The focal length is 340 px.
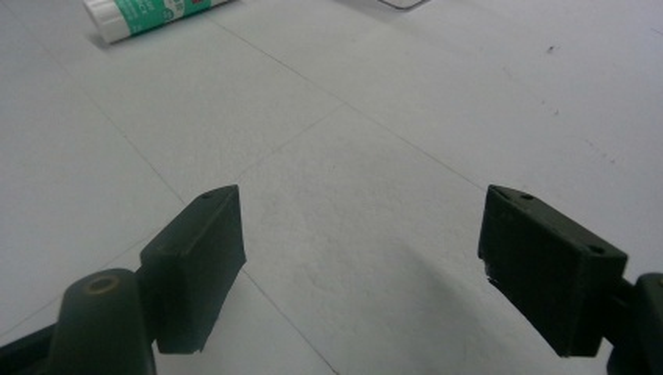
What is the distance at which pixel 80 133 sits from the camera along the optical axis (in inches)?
6.51

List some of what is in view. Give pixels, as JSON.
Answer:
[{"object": "stick", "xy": [149, 13]}]

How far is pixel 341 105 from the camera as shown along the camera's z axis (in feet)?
0.58

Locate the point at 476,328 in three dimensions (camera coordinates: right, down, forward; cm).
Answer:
(4.8, 4.7, 11.2)

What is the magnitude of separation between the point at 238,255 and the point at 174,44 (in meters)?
0.17

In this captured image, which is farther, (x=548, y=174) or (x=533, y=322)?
(x=548, y=174)

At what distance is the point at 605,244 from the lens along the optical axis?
0.06 metres

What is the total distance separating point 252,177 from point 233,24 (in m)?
0.13

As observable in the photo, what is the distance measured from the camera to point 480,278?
4.80 inches

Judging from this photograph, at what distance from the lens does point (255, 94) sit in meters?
0.18

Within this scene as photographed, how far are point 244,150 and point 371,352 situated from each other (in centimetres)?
10.1

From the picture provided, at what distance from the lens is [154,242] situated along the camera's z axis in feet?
0.22

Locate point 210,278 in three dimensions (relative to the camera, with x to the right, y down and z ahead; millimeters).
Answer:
(-27, 20, 75)

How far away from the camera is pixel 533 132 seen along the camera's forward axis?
0.17m

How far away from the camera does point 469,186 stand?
0.482ft

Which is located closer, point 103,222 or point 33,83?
point 103,222

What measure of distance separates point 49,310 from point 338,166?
0.388 ft

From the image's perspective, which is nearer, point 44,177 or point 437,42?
point 44,177
